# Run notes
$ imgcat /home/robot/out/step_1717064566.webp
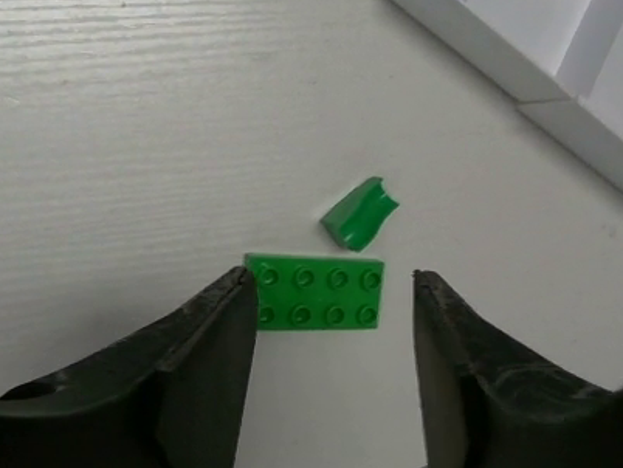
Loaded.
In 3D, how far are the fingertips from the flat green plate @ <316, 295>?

My estimate: 0.118 m.

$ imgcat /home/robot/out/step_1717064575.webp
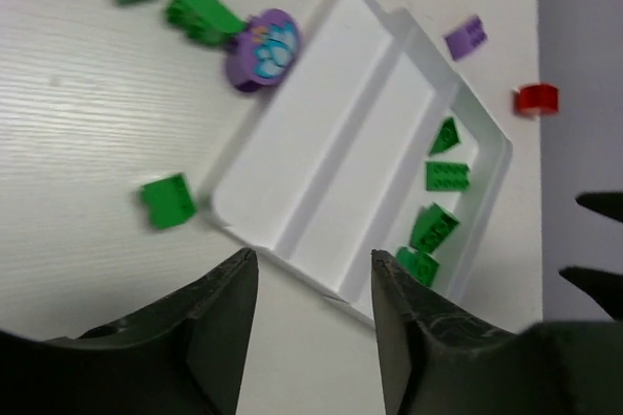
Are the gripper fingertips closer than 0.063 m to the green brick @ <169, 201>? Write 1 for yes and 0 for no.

0

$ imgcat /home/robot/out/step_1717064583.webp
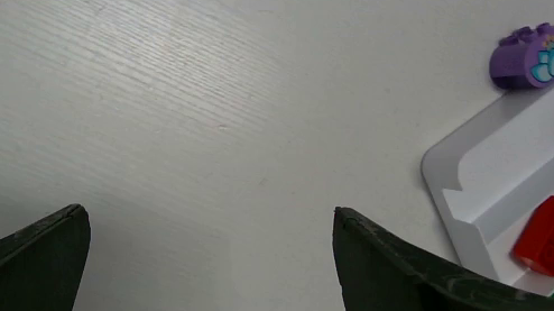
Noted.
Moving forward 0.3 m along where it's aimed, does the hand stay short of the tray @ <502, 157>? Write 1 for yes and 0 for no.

0

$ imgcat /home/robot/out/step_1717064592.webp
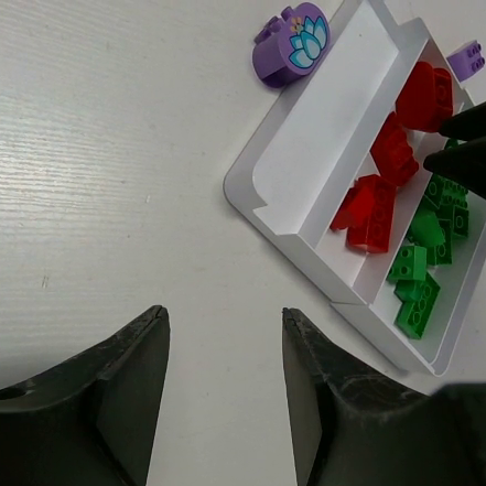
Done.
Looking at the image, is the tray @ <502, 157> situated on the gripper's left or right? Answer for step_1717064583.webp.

Right, that's it.

